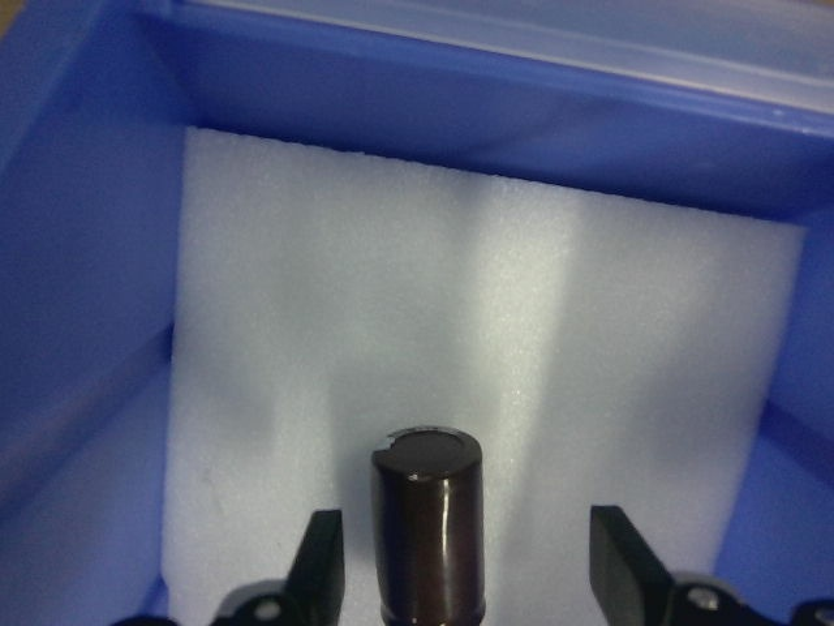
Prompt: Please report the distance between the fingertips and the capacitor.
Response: 18 millimetres.

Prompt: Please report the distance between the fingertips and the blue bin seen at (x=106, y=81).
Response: 135 millimetres.

